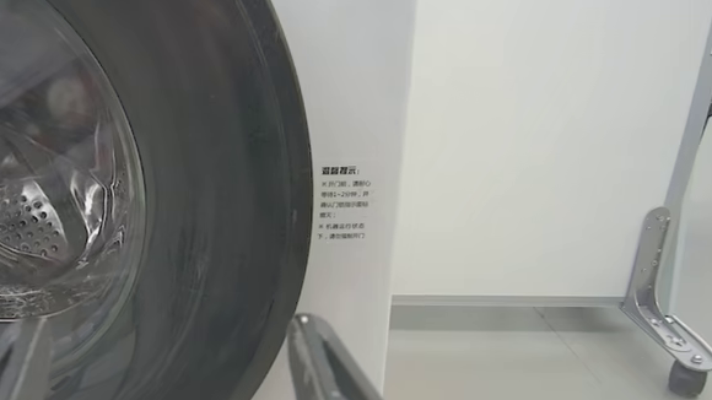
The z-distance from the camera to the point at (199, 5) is 0.324 m.
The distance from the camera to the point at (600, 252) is 1.130 m.
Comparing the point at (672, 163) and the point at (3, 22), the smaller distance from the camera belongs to the point at (3, 22).
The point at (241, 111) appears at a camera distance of 0.342 m.
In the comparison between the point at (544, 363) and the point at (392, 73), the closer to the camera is the point at (392, 73).
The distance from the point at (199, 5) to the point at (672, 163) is 0.959 m.
